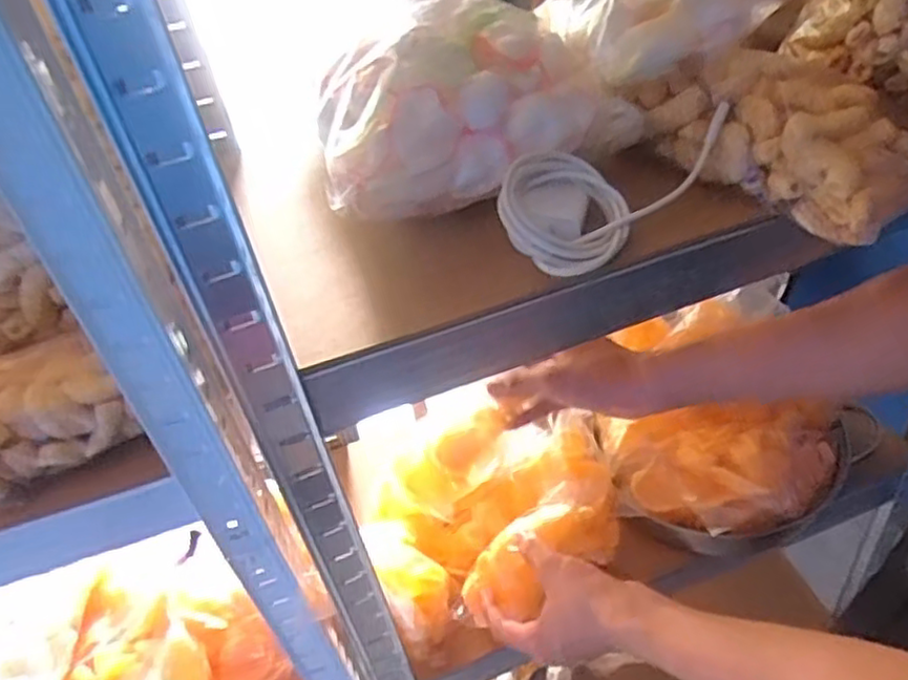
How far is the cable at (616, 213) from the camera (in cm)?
44.3
